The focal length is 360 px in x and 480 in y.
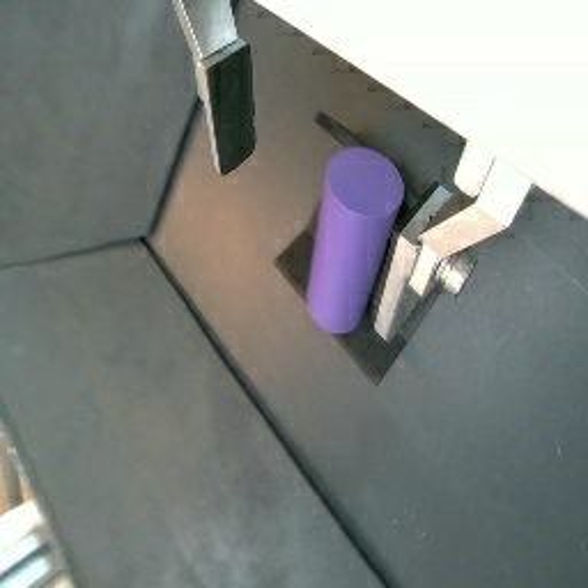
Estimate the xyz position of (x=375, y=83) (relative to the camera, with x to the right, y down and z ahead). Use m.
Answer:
(0.074, -0.132, 0.298)

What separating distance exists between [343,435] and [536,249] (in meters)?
0.199

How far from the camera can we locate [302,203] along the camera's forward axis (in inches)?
13.48

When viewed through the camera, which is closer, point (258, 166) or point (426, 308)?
point (426, 308)

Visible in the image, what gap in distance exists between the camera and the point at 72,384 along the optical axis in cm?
38.8

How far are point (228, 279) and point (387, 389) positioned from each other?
7.39 inches

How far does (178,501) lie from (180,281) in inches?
7.32

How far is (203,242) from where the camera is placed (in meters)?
0.408

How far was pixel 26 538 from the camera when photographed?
37.3cm

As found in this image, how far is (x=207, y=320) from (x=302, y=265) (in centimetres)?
14.9

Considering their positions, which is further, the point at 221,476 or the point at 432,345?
the point at 221,476

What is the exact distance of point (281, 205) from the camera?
0.354m

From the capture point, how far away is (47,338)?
1.330 feet

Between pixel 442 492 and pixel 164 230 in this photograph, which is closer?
pixel 442 492

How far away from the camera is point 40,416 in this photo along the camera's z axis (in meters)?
0.375

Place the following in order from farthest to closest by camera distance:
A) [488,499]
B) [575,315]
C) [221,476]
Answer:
[221,476] → [488,499] → [575,315]

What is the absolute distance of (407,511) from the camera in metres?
0.319

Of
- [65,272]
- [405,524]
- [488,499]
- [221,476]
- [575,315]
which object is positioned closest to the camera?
[575,315]

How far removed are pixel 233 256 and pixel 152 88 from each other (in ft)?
0.514

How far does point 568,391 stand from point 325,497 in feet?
0.722

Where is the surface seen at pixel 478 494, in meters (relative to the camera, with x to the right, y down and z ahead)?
(0.155, 0.123, 0.288)

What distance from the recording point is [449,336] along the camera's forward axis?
11.35 inches

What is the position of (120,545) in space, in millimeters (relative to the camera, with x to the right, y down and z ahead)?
(-158, 179, 335)
